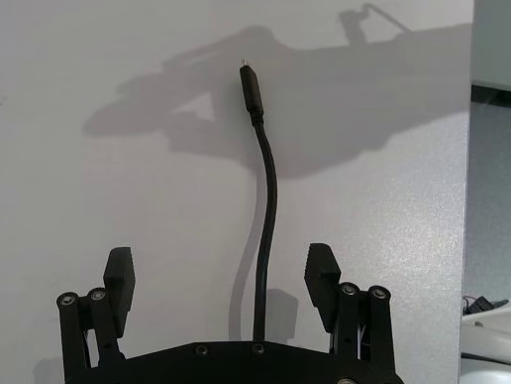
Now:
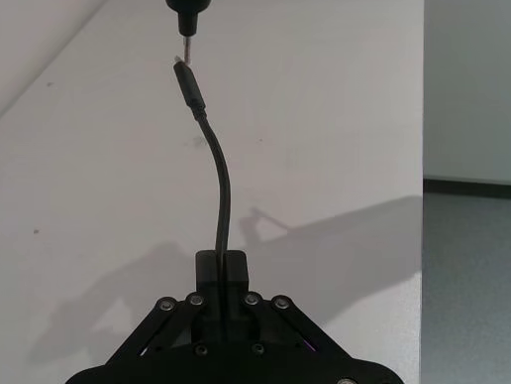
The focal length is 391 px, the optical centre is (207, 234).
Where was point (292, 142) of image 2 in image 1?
out of view
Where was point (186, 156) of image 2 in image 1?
out of view
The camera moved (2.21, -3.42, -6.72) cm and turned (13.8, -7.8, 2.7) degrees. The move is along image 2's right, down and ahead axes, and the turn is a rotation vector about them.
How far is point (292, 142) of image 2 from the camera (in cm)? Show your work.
Same point in image 1: out of view, so can't triangulate
Depth ≈ 38.5 cm
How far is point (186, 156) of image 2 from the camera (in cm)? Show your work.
Same point in image 1: out of view, so can't triangulate
Depth ≈ 40.5 cm
